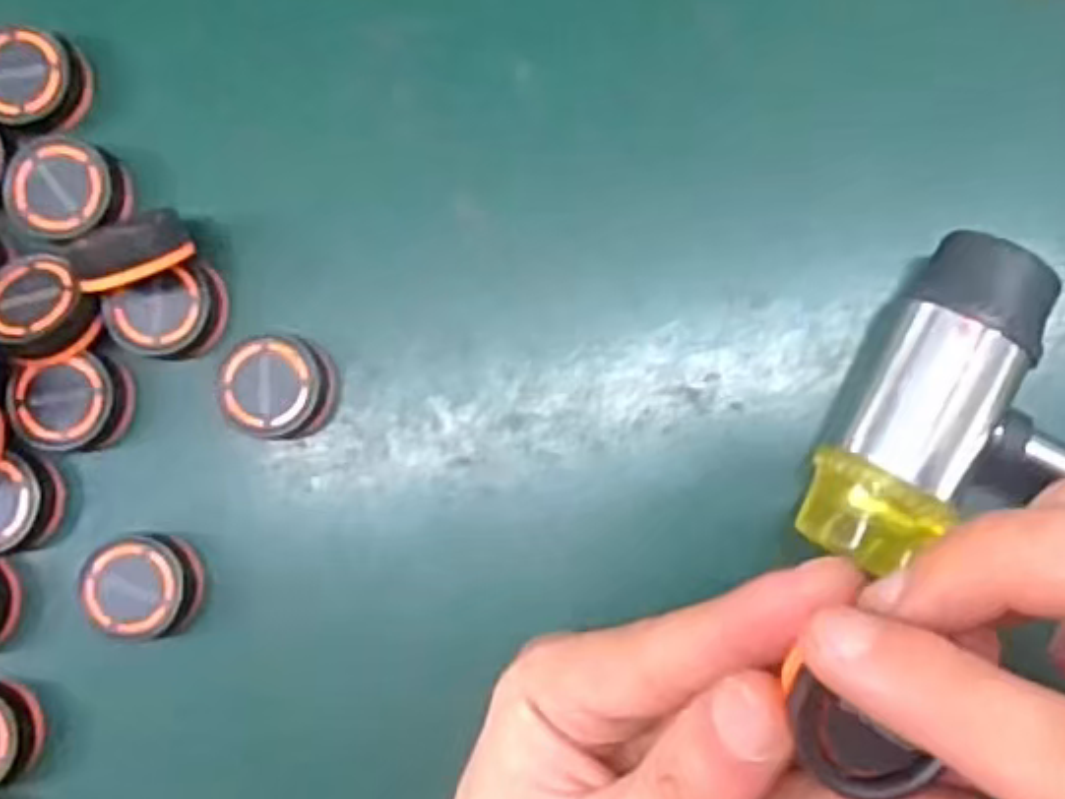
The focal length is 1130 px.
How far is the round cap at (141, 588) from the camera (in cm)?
27.2
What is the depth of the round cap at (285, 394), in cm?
27.3
